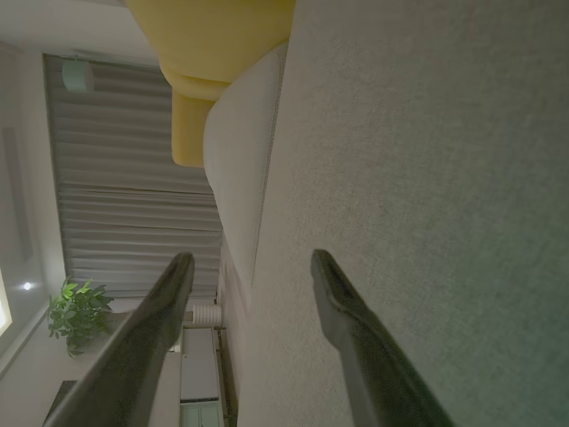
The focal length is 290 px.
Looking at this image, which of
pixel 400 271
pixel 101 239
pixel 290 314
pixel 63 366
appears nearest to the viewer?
pixel 400 271

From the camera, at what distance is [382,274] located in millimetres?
158

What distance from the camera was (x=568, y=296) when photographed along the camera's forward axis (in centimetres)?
9.1

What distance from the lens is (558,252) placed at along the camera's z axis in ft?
0.308

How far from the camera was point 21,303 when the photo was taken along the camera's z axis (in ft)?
9.573

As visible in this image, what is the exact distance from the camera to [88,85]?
2.692 metres

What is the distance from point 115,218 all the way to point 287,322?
3.811 meters

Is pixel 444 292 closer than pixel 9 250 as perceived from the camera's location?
Yes

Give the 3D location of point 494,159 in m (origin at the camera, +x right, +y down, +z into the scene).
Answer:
(0.074, -0.019, 0.113)

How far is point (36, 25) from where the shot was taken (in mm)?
1904

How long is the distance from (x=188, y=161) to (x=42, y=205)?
6.527 ft

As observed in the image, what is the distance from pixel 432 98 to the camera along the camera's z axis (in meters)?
0.140

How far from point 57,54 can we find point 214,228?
2.538 m

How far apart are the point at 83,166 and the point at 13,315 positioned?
185.2 cm

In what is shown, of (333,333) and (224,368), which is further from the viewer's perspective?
(224,368)

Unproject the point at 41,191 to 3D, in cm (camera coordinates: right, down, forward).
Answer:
(-282.0, -27.4, 308.5)

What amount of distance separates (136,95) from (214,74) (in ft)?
8.041

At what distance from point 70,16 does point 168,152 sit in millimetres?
1813

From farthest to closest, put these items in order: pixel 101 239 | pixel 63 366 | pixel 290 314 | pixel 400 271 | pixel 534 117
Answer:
pixel 101 239, pixel 63 366, pixel 290 314, pixel 400 271, pixel 534 117

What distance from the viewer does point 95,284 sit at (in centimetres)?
321.3

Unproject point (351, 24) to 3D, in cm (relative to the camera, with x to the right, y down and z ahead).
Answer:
(4.4, -12.7, 21.1)

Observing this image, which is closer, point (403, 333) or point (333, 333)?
point (333, 333)

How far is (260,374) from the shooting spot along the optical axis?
0.331 metres
